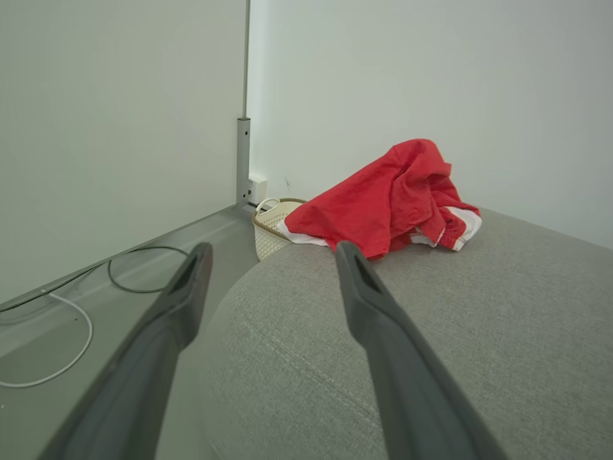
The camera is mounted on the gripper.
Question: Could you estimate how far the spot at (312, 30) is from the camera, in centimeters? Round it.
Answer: From where the picture was taken, the spot at (312, 30) is about 79 cm away.

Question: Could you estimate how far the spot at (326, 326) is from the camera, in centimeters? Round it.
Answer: From where the picture was taken, the spot at (326, 326) is about 28 cm away.

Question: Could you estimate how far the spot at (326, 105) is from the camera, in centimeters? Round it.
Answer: From where the picture was taken, the spot at (326, 105) is about 83 cm away.

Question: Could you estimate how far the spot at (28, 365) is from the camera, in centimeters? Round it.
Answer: From where the picture was taken, the spot at (28, 365) is about 47 cm away.

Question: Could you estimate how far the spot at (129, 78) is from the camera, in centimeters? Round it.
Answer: From where the picture was taken, the spot at (129, 78) is about 57 cm away.

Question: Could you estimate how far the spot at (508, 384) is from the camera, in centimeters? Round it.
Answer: From where the picture was taken, the spot at (508, 384) is about 24 cm away.

